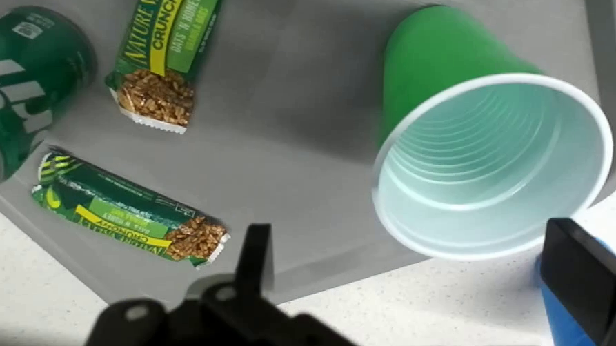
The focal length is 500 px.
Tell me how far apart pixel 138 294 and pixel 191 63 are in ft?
0.787

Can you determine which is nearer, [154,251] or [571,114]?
[571,114]

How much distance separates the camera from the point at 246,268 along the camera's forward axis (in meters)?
0.124

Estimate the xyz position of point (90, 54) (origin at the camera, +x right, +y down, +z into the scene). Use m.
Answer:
(-0.125, -0.068, 0.292)

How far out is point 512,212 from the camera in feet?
0.764

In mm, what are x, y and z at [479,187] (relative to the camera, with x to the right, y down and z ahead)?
(86, 7, 251)

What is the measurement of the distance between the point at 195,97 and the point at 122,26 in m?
0.057

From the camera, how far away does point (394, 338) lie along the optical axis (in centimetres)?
47.1

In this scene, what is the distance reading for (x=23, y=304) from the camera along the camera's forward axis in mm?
450

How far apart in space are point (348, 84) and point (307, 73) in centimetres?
2.6

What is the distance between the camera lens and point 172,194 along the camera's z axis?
0.364 metres

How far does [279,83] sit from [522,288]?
0.276m

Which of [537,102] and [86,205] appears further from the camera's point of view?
[86,205]

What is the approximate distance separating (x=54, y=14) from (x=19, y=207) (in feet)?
0.500

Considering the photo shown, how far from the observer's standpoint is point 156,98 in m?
0.297

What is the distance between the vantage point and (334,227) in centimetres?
38.0

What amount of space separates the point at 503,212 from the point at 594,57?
0.127 meters

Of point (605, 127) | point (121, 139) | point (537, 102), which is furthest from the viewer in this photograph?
point (121, 139)

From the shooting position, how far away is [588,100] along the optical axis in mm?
175

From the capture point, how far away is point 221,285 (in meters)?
0.115

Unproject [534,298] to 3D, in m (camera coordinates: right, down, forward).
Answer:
(0.196, 0.109, 0.430)

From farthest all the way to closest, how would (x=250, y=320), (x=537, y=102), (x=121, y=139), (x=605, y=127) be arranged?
1. (x=121, y=139)
2. (x=537, y=102)
3. (x=605, y=127)
4. (x=250, y=320)

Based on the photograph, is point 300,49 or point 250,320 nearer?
point 250,320
